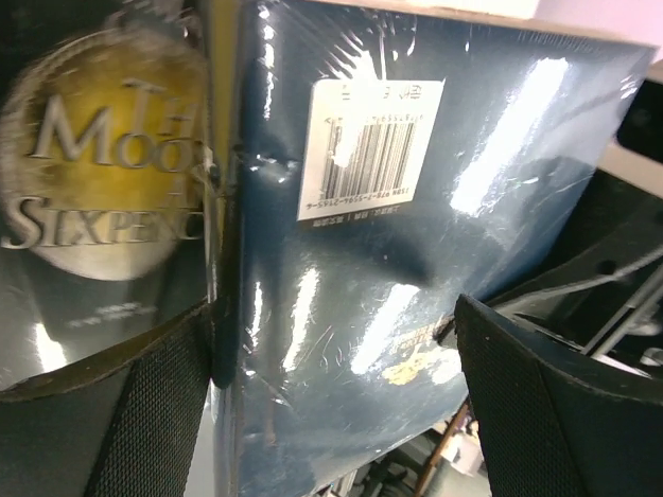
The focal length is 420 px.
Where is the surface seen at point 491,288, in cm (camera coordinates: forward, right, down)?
(17.5, 6.8, 1.7)

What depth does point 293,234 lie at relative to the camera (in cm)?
9.9

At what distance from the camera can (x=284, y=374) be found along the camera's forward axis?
4.95 inches

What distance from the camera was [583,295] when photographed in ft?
0.66

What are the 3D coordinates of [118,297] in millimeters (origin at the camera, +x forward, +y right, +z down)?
(200, -102, 23)

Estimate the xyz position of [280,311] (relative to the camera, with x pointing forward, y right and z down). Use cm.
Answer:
(11.0, -1.3, 1.7)

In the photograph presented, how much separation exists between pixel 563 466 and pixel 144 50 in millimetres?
187

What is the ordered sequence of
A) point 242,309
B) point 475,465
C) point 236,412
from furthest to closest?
point 475,465
point 236,412
point 242,309

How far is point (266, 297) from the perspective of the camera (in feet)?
0.34

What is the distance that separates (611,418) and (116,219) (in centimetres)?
18.6

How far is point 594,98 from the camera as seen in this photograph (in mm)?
137

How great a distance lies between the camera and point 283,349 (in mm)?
119

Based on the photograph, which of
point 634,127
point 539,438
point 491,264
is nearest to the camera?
point 539,438

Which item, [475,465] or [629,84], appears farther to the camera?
[475,465]

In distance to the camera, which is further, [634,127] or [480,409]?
[634,127]

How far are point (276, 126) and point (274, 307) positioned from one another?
0.156 feet

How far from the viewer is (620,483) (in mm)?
62

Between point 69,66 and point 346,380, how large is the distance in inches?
5.77

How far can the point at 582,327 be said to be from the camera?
203 mm

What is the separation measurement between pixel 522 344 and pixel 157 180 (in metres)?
0.17

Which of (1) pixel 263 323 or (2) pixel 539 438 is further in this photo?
(1) pixel 263 323

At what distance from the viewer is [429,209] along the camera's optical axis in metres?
0.12
